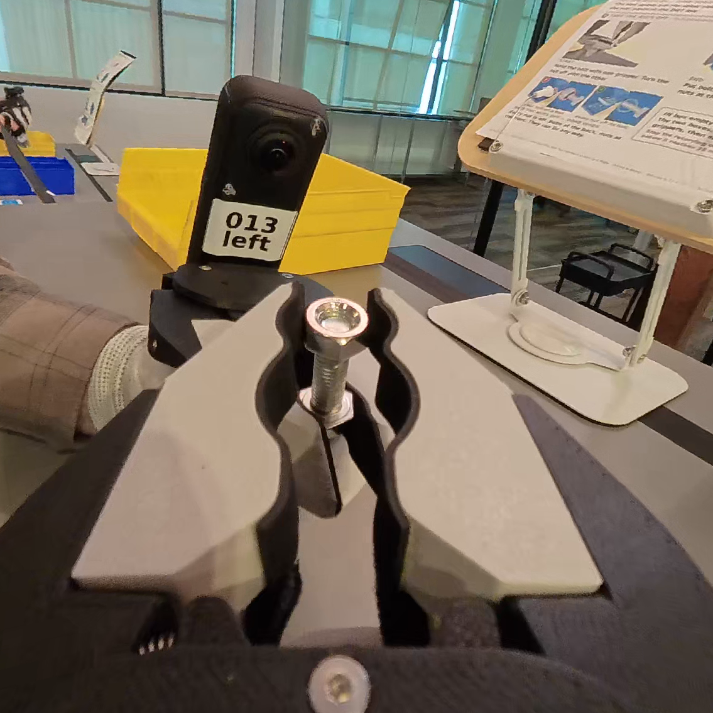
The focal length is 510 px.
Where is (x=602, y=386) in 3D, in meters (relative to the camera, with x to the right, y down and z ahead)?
(0.223, 0.026, 0.473)

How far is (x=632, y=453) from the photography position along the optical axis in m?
0.40

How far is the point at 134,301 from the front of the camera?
48.1cm

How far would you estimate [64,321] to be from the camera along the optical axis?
0.28 m

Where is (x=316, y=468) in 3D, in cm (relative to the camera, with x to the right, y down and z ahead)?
(-1.1, 2.9, 13.3)

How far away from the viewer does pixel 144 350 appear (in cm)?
25.4

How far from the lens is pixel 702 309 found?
252.3 centimetres

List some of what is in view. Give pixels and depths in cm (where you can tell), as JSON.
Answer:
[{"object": "nut", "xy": [325, 408], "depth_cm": 14.9}, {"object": "blue bin", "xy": [58, 177]}, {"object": "yellow bin", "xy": [335, 209], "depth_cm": 56.6}]

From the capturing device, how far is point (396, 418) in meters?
0.10

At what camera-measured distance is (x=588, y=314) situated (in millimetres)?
633

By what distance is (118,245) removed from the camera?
1.963ft
